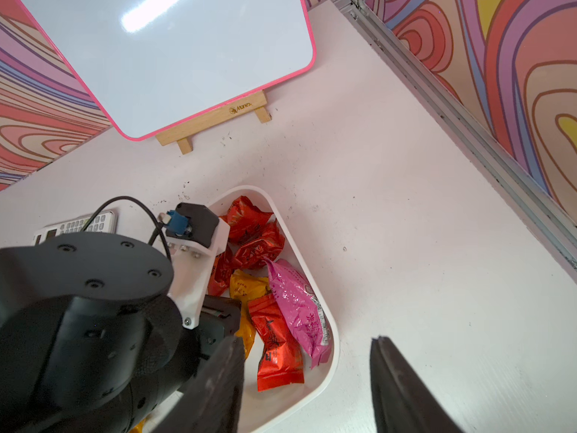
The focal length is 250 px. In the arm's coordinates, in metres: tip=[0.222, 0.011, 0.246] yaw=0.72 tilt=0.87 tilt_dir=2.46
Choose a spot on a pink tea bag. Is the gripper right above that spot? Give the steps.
Pink tea bag: pixel (297, 301)
Spot straight below the gripper: (353, 330)
Gap right in the picture ≈ -0.061 m
Gap up in the picture ≈ 0.029 m
Picture right, in the arm's axes = (cos(yaw), sin(yaw)) = (cos(0.72), sin(0.72)) = (0.752, 0.659)
Picture up, in the arm's axes = (-sin(yaw), cos(yaw)) = (-0.659, 0.752)
Move = gap right × picture right + gap up × picture up = -0.061 × (0.752, 0.659) + 0.029 × (-0.659, 0.752) = (-0.065, -0.018) m
Goal = tip + move = (0.222, 0.011) + (-0.065, -0.018) = (0.157, -0.007) m
Length of the move = √((-0.065)² + (-0.018)²) = 0.067 m
Lined up (within 0.02 m)? 0.067 ≥ 0.02, so no
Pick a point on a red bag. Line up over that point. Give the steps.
Red bag: pixel (245, 218)
Spot straight below the gripper: (353, 330)
Gap right in the picture ≈ -0.138 m
Gap up in the picture ≈ 0.131 m
Picture right, in the arm's axes = (cos(yaw), sin(yaw)) = (cos(0.72), sin(0.72)) = (0.752, 0.659)
Picture up, in the arm's axes = (-sin(yaw), cos(yaw)) = (-0.659, 0.752)
Move = gap right × picture right + gap up × picture up = -0.138 × (0.752, 0.659) + 0.131 × (-0.659, 0.752) = (-0.190, 0.008) m
Goal = tip + move = (0.222, 0.011) + (-0.190, 0.008) = (0.032, 0.019) m
Length of the move = √((-0.190)² + 0.008²) = 0.190 m
Lined up before the move (within 0.02 m)? 0.190 ≥ 0.02, so no
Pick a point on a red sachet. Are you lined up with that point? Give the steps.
Red sachet: pixel (280, 371)
Spot straight below the gripper: (353, 330)
Gap right in the picture ≈ -0.087 m
Gap up in the picture ≈ -0.042 m
Picture right, in the arm's axes = (cos(yaw), sin(yaw)) = (cos(0.72), sin(0.72)) = (0.752, 0.659)
Picture up, in the arm's axes = (-sin(yaw), cos(yaw)) = (-0.659, 0.752)
Move = gap right × picture right + gap up × picture up = -0.087 × (0.752, 0.659) + (-0.042) × (-0.659, 0.752) = (-0.038, -0.089) m
Goal = tip + move = (0.222, 0.011) + (-0.038, -0.089) = (0.184, -0.078) m
Length of the move = √((-0.038)² + (-0.089)²) = 0.097 m
Lined up (within 0.02 m)? 0.097 ≥ 0.02, so no
